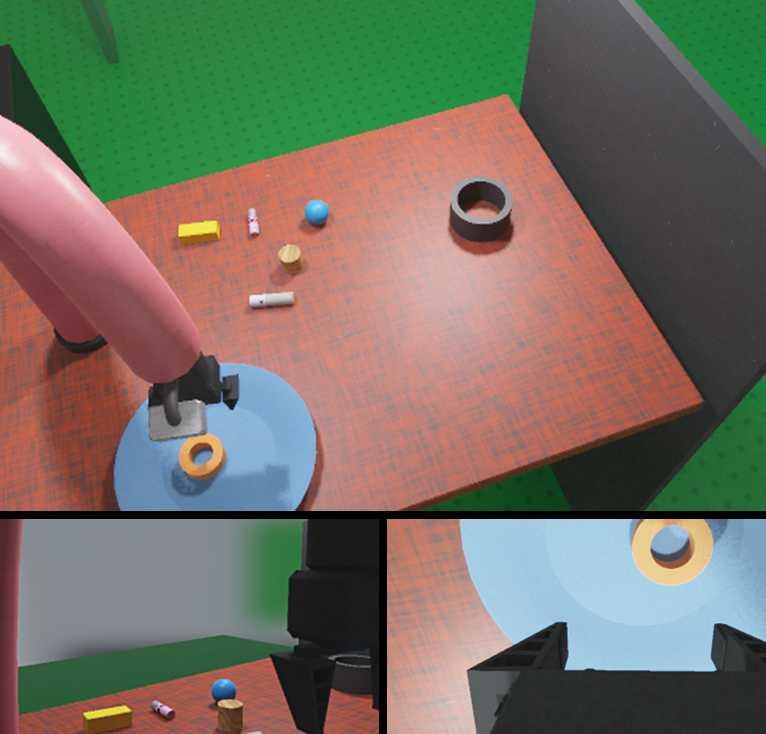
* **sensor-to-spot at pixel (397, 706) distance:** 13.7 inches
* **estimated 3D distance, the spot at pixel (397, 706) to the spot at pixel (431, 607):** 4.7 inches
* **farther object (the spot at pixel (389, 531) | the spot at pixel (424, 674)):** The spot at pixel (424, 674)
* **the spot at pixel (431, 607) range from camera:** 11.5 inches
